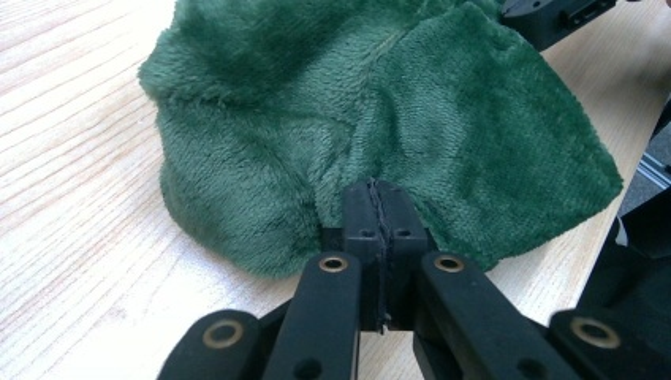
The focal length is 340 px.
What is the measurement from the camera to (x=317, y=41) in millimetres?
122

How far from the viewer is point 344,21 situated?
0.124 meters

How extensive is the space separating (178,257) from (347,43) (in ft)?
0.335

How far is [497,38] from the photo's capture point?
0.366 feet

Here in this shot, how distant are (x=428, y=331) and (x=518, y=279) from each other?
0.104 metres

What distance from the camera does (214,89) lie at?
109 mm

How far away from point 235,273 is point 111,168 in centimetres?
6.7

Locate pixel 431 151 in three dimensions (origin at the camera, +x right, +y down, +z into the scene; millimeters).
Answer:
(30, -12, 108)

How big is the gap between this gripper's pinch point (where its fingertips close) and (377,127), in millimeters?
29

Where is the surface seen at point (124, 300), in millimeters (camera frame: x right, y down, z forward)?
(-75, 39, 121)

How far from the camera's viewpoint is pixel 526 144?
11.6 centimetres

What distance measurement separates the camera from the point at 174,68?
0.343ft

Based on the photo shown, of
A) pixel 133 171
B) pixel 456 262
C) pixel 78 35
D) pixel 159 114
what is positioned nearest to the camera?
pixel 456 262

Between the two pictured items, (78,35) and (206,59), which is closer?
(206,59)

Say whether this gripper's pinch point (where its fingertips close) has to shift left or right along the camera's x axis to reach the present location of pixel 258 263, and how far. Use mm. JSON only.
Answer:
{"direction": "left", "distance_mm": 35}

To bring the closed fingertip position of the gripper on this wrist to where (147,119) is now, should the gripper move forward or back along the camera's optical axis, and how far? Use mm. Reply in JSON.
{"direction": "forward", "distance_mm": 37}

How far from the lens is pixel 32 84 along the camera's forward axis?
0.481 ft

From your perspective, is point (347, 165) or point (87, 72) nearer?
point (347, 165)

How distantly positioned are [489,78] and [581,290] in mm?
110

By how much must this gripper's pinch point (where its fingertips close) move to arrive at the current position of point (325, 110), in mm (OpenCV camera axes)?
(-13, -36, 11)

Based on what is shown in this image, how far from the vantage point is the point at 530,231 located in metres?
0.118

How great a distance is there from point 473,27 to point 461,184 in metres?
0.055

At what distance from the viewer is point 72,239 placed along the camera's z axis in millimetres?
125

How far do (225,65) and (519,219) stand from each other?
0.108 m

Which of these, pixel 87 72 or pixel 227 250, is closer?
pixel 227 250

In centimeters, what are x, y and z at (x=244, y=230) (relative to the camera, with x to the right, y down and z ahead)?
(-3.0, 1.3, 11.3)

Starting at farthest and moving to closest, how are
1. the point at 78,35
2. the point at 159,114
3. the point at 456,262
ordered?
the point at 78,35 → the point at 159,114 → the point at 456,262
